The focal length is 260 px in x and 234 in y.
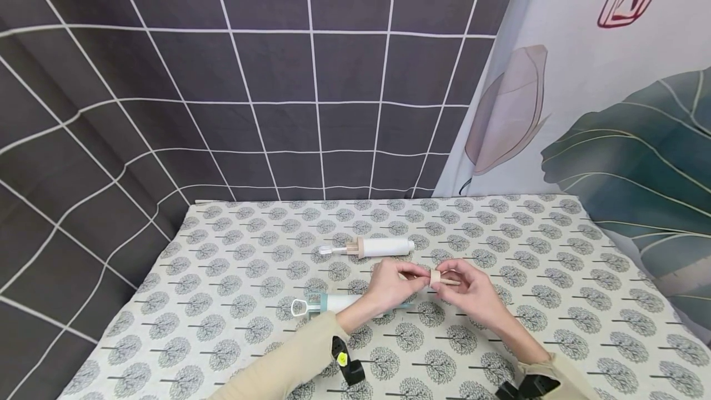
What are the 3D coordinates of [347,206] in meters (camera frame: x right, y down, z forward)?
(-0.013, 0.020, 0.697)

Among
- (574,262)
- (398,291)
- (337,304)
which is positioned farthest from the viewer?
(574,262)

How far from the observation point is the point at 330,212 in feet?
2.24

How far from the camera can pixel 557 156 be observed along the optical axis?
0.62 m

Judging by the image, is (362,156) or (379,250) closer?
(379,250)

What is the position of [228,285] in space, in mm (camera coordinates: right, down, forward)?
(-251, 194, 533)

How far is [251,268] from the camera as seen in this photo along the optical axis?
22.12 inches

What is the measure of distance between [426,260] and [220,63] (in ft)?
1.87

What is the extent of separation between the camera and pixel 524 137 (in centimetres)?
56.4

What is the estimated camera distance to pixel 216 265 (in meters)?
0.57

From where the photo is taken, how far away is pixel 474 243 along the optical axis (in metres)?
0.59

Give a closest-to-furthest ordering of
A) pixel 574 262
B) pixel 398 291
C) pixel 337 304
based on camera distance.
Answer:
1. pixel 398 291
2. pixel 337 304
3. pixel 574 262

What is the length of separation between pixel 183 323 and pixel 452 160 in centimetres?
67.1

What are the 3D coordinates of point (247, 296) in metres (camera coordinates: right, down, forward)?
(-0.207, 0.212, 0.516)

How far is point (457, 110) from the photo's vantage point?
1.726 feet

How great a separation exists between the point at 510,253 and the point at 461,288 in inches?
8.35

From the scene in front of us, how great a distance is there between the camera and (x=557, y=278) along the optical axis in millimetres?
522

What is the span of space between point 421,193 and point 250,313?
20.04 inches

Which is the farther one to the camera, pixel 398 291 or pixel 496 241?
pixel 496 241

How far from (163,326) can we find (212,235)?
0.725 feet

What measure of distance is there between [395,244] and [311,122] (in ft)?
1.11

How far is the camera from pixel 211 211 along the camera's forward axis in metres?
0.68

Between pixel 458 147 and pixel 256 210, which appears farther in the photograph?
pixel 256 210
